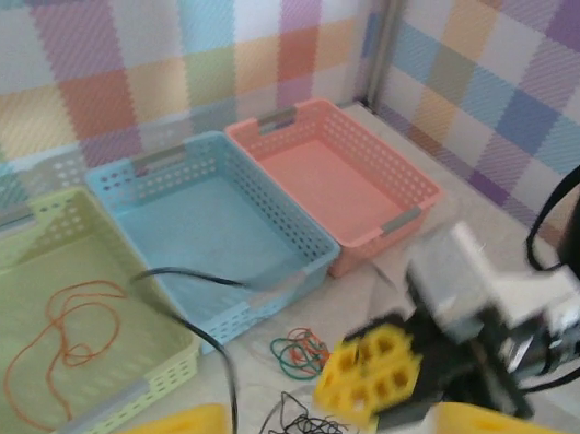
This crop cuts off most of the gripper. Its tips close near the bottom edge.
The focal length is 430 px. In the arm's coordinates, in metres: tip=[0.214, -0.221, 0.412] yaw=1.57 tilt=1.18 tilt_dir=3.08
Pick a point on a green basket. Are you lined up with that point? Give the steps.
Green basket: pixel (105, 403)
Going straight down, the gripper lands: below the picture
Error right in the picture ≈ -0.155 m
Error up in the picture ≈ 0.124 m
Picture right, in the arm's axes = (cos(yaw), sin(yaw)) = (cos(1.57), sin(1.57)) = (0.001, 1.000)
Picture up, in the arm's axes = (-sin(yaw), cos(yaw)) = (-1.000, 0.001)
Move = error right × picture right + error up × picture up = -0.155 × (0.001, 1.000) + 0.124 × (-1.000, 0.001) = (-0.124, -0.155) m
Target = tip + move = (0.214, -0.221) + (-0.124, -0.155) = (0.090, -0.376) m
Distance to move = √((-0.124)² + (-0.155)²) = 0.198 m
Lined up (within 0.02 m)? 0.198 ≥ 0.02, so no
